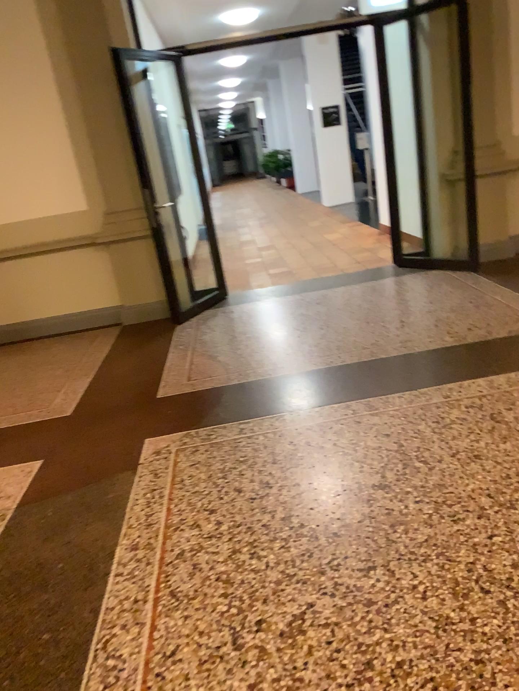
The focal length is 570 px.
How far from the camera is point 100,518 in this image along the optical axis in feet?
7.95

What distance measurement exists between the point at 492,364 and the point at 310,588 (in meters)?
1.84

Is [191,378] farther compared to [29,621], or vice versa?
[191,378]

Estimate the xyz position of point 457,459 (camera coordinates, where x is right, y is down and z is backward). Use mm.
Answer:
(822, 501, -2369)

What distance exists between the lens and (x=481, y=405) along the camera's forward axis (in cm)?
274

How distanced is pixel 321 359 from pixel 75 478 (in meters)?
1.67

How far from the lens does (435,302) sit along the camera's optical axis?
4391 mm

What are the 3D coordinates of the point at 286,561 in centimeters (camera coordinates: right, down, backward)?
(10, 77, -198)

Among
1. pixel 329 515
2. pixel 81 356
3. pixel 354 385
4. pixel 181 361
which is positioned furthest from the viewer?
pixel 81 356

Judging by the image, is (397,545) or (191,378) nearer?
(397,545)

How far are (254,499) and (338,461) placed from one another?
417mm

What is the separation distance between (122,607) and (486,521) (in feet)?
4.20

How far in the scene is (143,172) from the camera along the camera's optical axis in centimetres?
484

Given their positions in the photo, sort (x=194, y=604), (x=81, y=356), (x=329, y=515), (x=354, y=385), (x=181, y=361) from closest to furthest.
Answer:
(x=194, y=604), (x=329, y=515), (x=354, y=385), (x=181, y=361), (x=81, y=356)

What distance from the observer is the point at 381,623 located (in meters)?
1.66

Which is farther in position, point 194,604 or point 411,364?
point 411,364

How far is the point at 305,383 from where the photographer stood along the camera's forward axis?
336 centimetres

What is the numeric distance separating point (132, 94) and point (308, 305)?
2274 millimetres

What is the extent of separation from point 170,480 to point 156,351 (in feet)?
6.67

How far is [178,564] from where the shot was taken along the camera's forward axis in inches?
80.9

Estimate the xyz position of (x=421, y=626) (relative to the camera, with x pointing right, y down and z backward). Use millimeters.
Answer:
(466, 823, -1632)

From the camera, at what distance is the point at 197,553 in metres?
2.10

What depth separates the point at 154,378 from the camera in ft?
12.8
